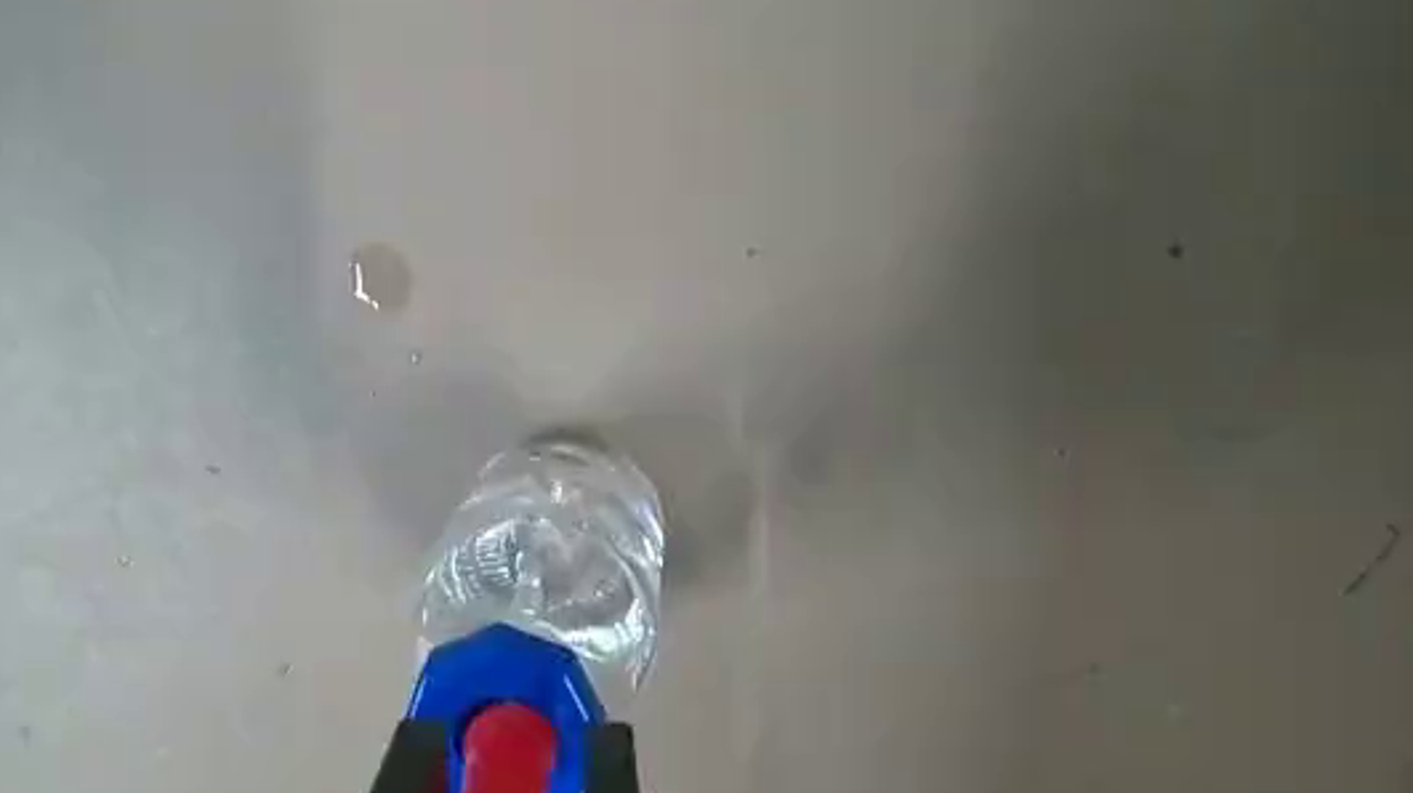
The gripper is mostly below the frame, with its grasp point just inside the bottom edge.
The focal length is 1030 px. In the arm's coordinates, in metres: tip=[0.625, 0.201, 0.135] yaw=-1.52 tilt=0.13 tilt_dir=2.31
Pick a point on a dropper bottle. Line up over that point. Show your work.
Dropper bottle: at (533, 554)
Going straight down, the gripper lands at: (519, 772)
Offset right in the image ~ -0.007 m
Offset up in the image ~ 0.012 m
Image right, in the arm's axes = (cos(yaw), sin(yaw)) = (cos(-1.52), sin(-1.52)) = (0.051, -0.999)
Image up, in the arm's axes = (-sin(yaw), cos(yaw)) = (0.999, 0.051)
Move = offset right * image right + offset up * image up = -0.007 * (0.051, -0.999) + 0.012 * (0.999, 0.051) = (0.012, 0.008) m
Target = tip + move = (0.625, 0.201) + (0.012, 0.008) = (0.637, 0.209) m
Length of the move = sqrt(0.012**2 + 0.008**2) = 0.014 m
Already lined up (within 0.02 m)? 0.014 < 0.02, so yes
